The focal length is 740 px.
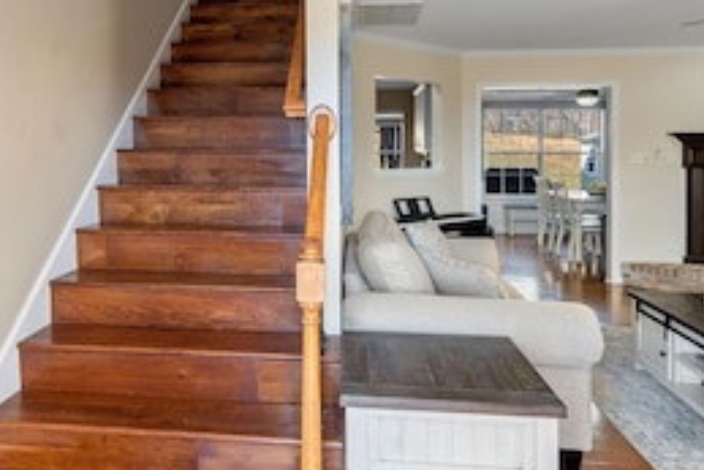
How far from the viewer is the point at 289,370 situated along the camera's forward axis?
2.59m

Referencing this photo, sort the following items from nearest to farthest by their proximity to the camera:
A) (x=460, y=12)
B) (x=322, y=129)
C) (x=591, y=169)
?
(x=322, y=129) → (x=460, y=12) → (x=591, y=169)

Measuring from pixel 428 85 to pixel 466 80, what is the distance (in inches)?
15.5

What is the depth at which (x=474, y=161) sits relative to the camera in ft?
25.1

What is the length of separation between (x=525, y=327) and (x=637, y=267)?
16.4ft

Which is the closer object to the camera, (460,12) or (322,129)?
(322,129)

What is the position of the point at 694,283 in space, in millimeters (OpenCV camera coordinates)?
(3131, 446, 7278)

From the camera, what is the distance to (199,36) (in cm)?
486

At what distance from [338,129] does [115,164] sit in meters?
1.32

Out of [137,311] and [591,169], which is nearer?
[137,311]

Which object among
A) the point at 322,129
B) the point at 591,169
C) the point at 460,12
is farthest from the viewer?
the point at 591,169

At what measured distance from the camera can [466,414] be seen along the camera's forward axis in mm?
2155

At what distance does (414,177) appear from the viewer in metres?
7.51

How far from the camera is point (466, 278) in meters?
3.38

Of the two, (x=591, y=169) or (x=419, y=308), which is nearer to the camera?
(x=419, y=308)

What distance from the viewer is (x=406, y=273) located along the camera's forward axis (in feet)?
10.5

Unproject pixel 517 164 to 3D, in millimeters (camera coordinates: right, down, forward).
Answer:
(2773, -1235, 13146)

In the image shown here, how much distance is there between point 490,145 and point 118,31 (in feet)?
32.8

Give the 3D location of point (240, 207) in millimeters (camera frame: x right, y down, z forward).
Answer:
(-542, -132, 3461)

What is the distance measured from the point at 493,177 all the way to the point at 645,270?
5.59m

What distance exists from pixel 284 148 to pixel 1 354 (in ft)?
6.03

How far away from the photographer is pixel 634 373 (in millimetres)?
4523

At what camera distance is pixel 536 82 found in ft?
24.8
